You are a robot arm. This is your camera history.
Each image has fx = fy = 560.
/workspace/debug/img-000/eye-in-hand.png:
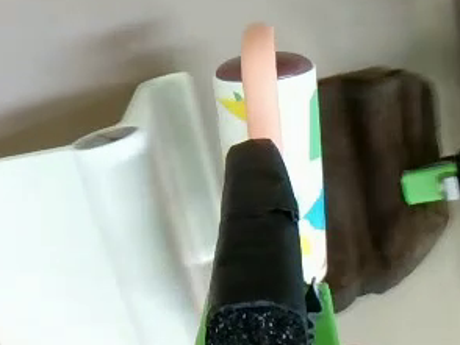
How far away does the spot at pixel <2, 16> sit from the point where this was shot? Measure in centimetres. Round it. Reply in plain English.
24 cm, roughly.
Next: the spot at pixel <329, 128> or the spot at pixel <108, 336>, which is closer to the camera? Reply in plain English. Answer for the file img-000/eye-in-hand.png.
It looks like the spot at pixel <108, 336> is nearer.
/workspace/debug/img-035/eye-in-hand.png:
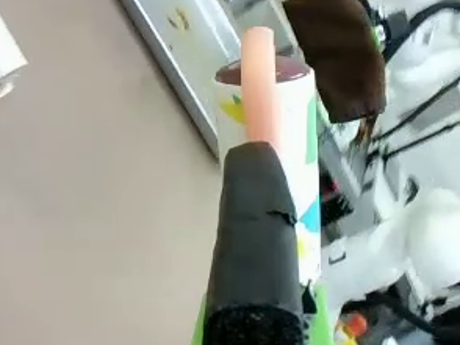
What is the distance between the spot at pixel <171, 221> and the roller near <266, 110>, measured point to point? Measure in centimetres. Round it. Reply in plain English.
That's roughly 45 cm.
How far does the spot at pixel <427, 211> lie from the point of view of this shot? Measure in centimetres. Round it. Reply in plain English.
The camera is 97 cm from the spot at pixel <427, 211>.
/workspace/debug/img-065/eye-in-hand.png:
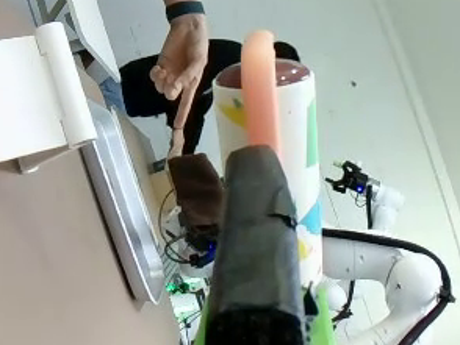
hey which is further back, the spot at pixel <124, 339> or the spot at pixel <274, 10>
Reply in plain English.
I think the spot at pixel <274, 10>.
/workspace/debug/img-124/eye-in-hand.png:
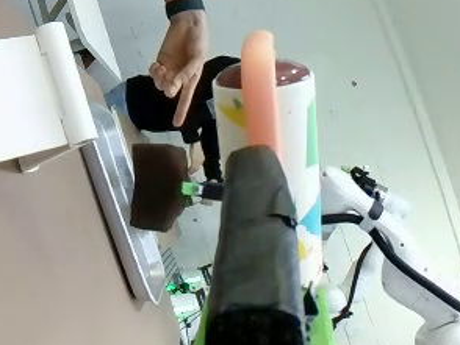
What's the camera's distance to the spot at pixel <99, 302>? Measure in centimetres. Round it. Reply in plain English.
It's roughly 66 cm from the lens.
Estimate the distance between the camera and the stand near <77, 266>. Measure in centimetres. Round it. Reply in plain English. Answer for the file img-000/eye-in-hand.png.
About 22 cm from the camera.
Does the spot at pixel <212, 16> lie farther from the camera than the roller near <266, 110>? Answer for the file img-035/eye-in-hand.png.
Yes
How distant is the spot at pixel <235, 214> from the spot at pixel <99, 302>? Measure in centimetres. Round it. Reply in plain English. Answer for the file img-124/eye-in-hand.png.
Just about 57 cm.
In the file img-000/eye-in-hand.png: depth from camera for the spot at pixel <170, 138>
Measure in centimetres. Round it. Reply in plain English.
About 22 cm.
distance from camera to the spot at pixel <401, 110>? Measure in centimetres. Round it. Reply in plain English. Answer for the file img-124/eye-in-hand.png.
424 cm, roughly.
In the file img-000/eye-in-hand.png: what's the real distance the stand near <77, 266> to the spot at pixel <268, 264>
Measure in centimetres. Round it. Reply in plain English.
13 cm or so.
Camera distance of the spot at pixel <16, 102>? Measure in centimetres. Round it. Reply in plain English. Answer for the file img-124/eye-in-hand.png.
44 cm.
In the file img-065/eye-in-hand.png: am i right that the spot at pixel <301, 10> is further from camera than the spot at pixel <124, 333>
Yes
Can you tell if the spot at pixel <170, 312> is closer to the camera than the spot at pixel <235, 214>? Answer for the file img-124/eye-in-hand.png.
No
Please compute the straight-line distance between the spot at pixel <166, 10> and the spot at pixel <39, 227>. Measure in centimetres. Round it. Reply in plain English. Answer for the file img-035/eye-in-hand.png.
approx 50 cm
